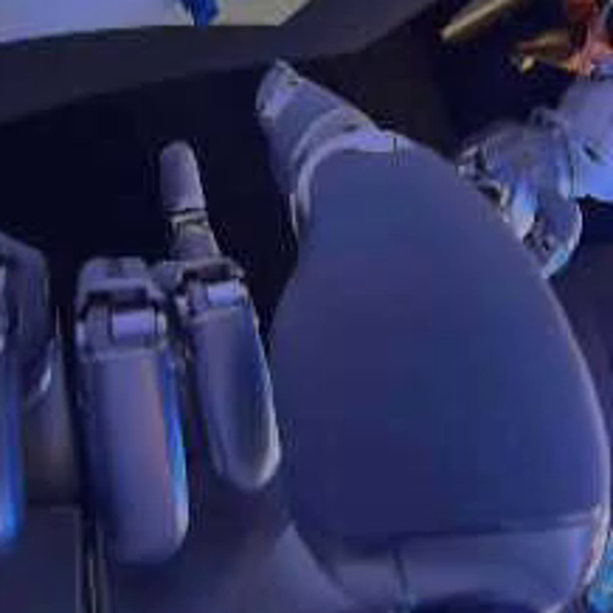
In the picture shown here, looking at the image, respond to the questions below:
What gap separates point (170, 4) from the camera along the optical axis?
7.50 inches

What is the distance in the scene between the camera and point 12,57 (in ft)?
0.498

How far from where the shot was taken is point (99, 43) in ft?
0.655

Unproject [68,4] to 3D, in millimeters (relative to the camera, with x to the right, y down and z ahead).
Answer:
(-116, -113, 136)

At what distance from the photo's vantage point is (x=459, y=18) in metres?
1.313

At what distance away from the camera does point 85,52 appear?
19.8 centimetres

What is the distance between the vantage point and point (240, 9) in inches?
9.89

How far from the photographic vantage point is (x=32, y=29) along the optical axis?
5.30 inches

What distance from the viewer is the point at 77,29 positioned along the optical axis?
0.527ft

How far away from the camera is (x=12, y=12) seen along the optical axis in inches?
4.51
